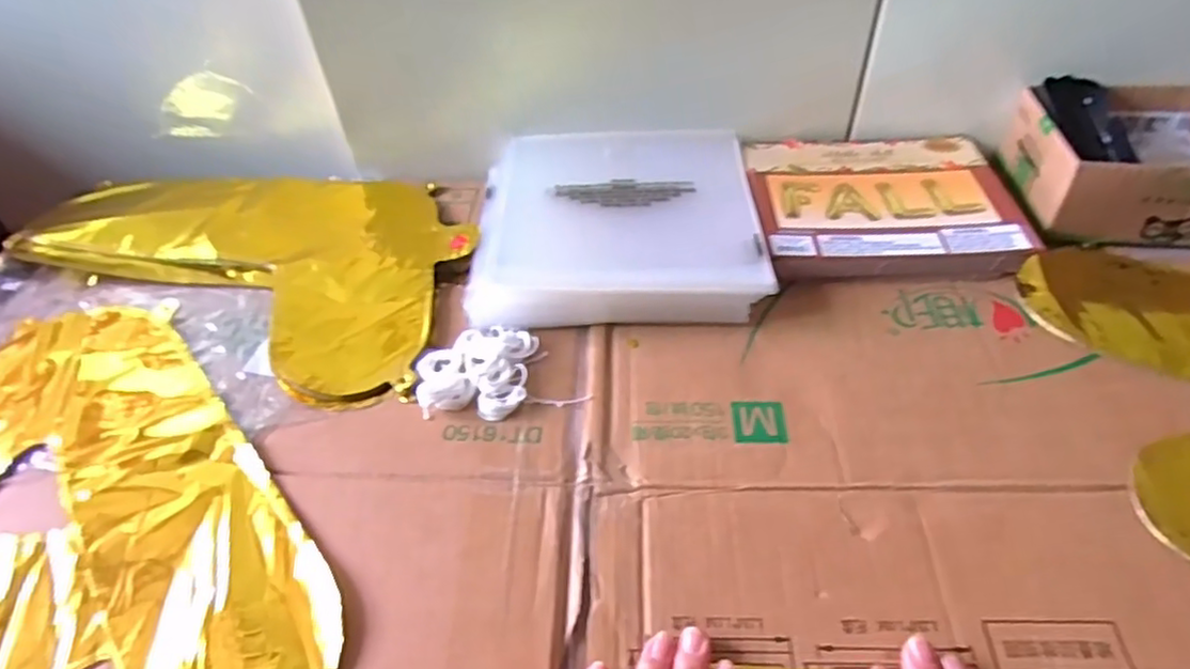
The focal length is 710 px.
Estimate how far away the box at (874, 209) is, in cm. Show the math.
Opposite edges: (758, 211), (1022, 209)
Actual size ≈ 22.0 cm
Size in the image = sqrt((1022 - 758)^2 + (211 - 209)^2) = 264 px
Distance = focal length * actual size / size in the image = 710 * 22.0 / 264 = 59.2 cm
